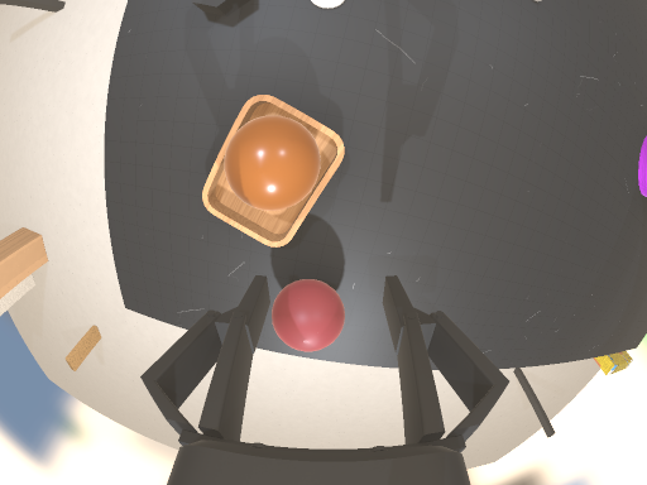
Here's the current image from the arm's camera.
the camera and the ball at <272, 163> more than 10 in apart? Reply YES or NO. NO
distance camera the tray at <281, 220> approx. 7.6 in
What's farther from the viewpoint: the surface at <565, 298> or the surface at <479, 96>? the surface at <565, 298>
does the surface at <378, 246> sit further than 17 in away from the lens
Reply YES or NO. NO
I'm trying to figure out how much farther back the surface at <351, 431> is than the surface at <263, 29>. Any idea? approx. 75.7 in
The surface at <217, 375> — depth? approx. 3.4 in
